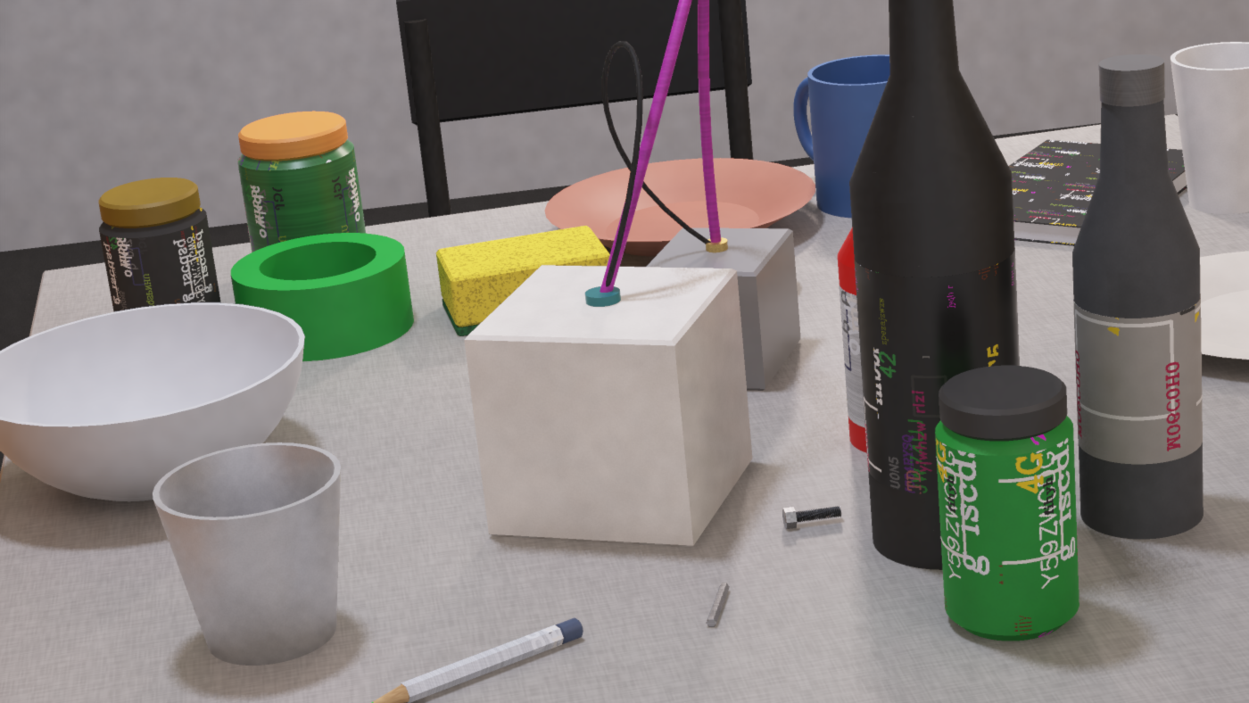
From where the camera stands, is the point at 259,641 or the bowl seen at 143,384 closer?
the point at 259,641
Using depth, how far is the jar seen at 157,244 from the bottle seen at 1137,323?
0.66 metres
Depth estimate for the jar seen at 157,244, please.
1.52 metres
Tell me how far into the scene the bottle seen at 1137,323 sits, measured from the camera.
1.14 metres
